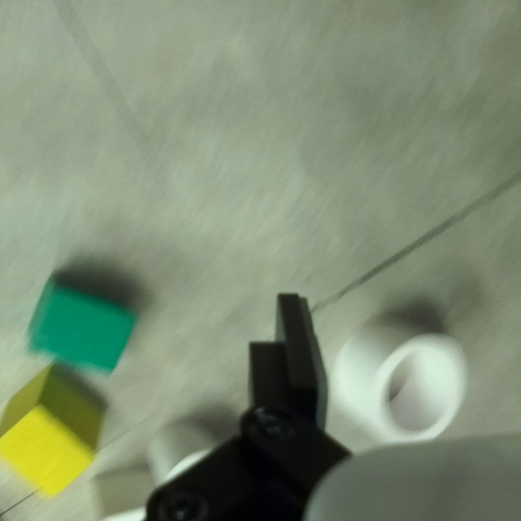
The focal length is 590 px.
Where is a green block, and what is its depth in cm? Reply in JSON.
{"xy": [82, 326], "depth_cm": 27.2}
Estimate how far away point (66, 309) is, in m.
0.268
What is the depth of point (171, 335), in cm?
32.1
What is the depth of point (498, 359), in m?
0.399
